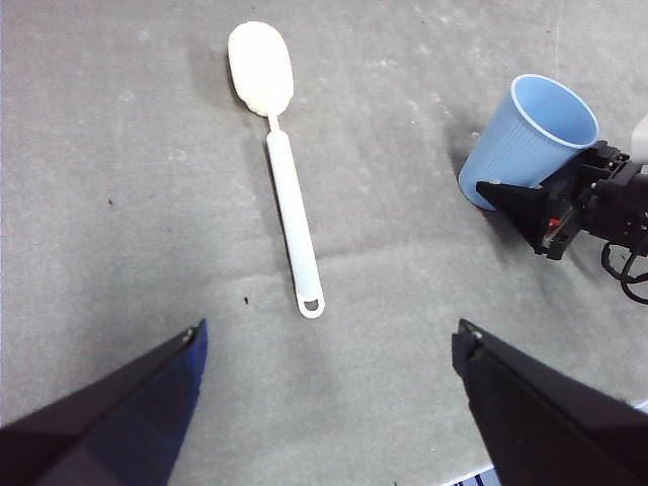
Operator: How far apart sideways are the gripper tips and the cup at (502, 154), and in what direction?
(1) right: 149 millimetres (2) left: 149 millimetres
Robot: 1
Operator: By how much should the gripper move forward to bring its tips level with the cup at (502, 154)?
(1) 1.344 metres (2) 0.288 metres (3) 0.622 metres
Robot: 2
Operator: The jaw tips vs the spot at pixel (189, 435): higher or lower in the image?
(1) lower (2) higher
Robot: 2
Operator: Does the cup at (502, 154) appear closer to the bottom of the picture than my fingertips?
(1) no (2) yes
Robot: 1
